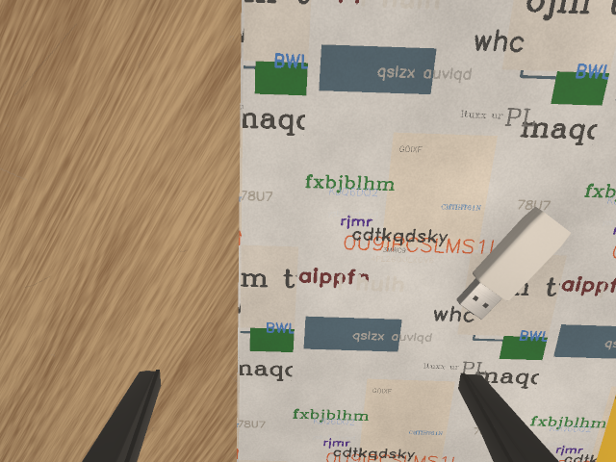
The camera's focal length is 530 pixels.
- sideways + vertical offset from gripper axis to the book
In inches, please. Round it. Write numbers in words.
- right: two inches / up: one inch
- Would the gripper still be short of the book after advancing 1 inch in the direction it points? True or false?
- true
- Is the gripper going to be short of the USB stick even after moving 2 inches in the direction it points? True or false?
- true
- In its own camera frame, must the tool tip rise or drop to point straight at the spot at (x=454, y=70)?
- up
